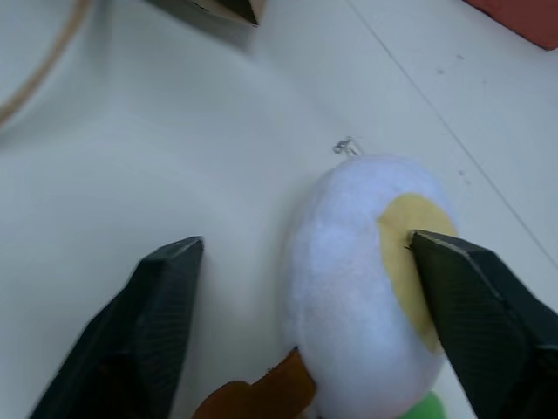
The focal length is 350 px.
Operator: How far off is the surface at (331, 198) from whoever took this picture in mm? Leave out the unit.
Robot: 101
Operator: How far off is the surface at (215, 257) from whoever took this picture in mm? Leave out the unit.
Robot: 111
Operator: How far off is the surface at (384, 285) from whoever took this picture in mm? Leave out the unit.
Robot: 87
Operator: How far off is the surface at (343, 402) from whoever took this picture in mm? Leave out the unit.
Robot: 83
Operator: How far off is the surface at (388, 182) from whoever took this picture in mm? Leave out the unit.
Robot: 106
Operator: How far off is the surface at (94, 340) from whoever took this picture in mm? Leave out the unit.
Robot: 62
